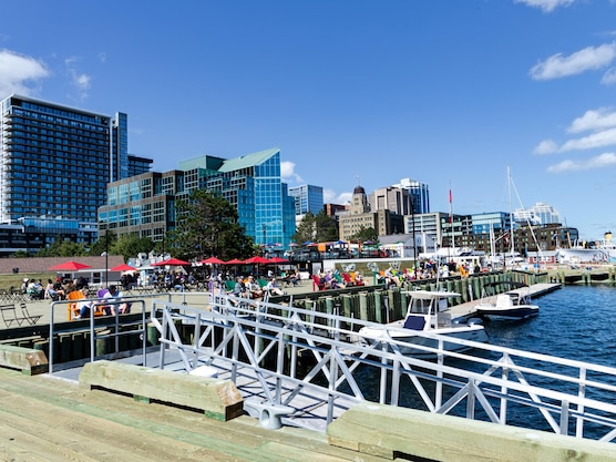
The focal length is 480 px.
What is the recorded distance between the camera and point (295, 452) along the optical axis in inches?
169

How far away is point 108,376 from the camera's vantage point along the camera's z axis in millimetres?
6342

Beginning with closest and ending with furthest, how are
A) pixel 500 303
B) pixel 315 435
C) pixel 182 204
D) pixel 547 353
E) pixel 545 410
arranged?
pixel 315 435 → pixel 545 410 → pixel 547 353 → pixel 500 303 → pixel 182 204

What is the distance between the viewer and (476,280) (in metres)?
45.6

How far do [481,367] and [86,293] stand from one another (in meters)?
20.5

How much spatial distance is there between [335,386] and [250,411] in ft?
6.78

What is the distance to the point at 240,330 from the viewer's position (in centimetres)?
783

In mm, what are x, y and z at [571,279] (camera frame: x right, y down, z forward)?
(42895, 7970, 77526)

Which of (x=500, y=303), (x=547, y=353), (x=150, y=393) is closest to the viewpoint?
(x=150, y=393)

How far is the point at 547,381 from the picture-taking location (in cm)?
1770

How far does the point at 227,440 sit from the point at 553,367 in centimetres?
1852

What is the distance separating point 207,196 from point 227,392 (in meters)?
49.3

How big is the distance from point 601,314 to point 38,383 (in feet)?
131

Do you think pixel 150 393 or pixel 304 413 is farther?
pixel 304 413

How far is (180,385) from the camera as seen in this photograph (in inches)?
218

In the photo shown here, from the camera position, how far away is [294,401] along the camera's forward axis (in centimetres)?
908

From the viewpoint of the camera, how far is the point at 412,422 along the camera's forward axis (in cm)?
384

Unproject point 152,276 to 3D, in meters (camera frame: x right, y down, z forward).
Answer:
(-14.32, 4.19, 44.49)

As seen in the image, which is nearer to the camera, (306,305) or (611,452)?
(611,452)

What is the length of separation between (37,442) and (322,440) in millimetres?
2926

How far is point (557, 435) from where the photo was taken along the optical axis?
3.42 m

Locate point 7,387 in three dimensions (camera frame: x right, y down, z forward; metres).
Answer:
(-4.59, 2.39, 7.43)

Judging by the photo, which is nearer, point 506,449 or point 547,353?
point 506,449
